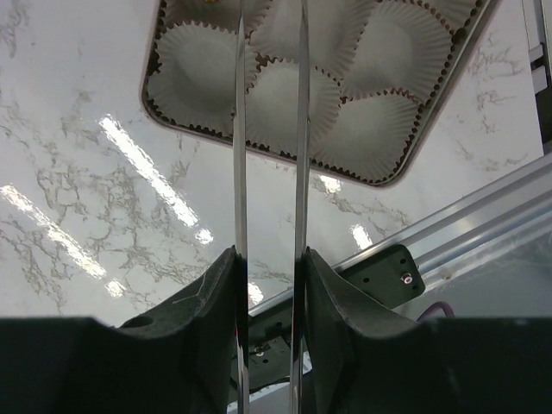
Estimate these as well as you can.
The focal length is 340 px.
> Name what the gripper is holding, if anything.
Nothing visible.
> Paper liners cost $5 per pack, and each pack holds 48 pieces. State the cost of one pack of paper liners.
One pack of paper liners costs $5.
> Which has more distance from the camera: the spot at pixel (88, 246) or the spot at pixel (323, 34)?
spot at pixel (88, 246)
> Between the spot at pixel (79, 124) and the spot at pixel (151, 313), which is further from where the shot was taken?
spot at pixel (79, 124)
> how far between the spot near (145, 82) and the spot at pixel (79, 124)
Give it in cm. Number only.
8.8
> More than 30 centimetres between the camera and the spot near (145, 82)?
No
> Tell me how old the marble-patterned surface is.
Can't tell from the photo.
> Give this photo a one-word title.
Wrappers
